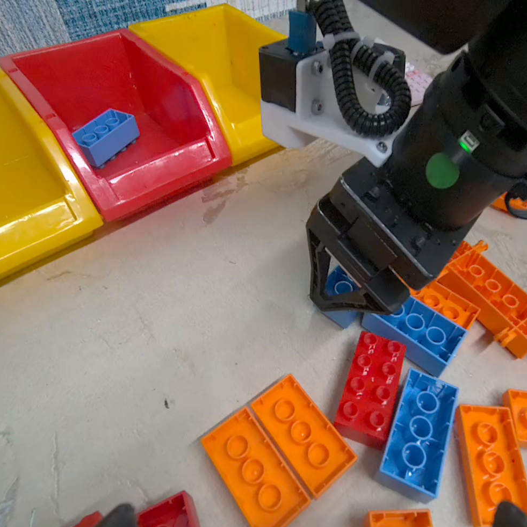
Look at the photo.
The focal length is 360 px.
After img = np.fliplr(img), which side of the orange brick @ (271,498) is the blue brick @ (410,473) on, left or right?

left

Suppose wrapping paper unrolled sideways across the frame reached the orange brick @ (271,498) first and the blue brick @ (410,473) second. Which edge, right or left, did it start at?

left

